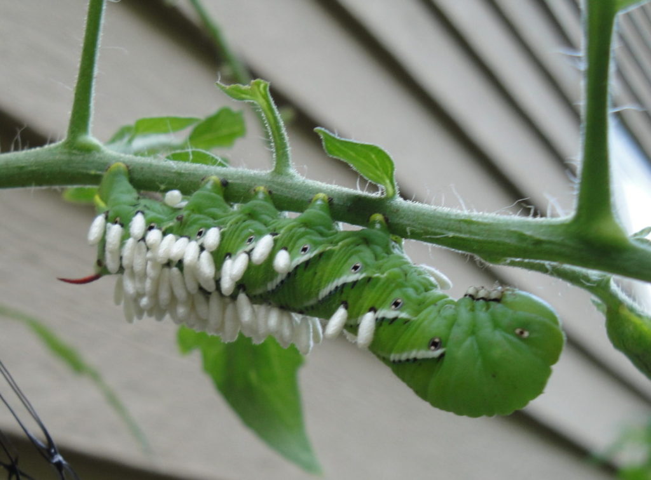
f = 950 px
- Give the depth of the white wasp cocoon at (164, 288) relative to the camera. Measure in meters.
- 0.139 m, roughly.
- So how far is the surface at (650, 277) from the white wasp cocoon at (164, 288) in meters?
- My estimate is 0.068 m.
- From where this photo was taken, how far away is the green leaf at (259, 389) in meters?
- About 0.156 m from the camera.
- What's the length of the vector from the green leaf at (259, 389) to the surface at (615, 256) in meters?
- That's roughly 0.066 m.
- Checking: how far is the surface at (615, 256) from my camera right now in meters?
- About 0.113 m.
